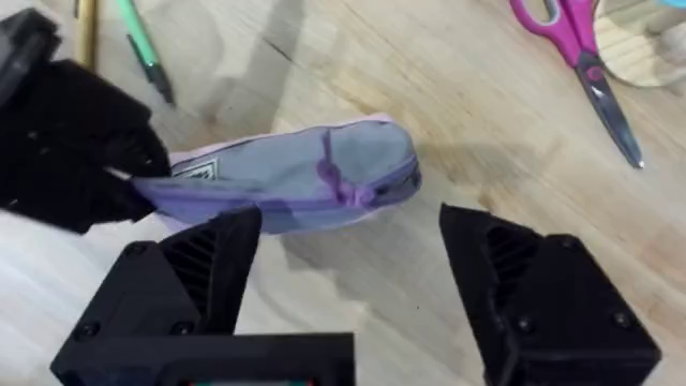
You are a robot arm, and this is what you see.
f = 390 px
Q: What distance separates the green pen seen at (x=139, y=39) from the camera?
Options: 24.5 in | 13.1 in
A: 13.1 in
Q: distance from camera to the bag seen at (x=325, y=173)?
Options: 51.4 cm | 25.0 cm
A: 25.0 cm
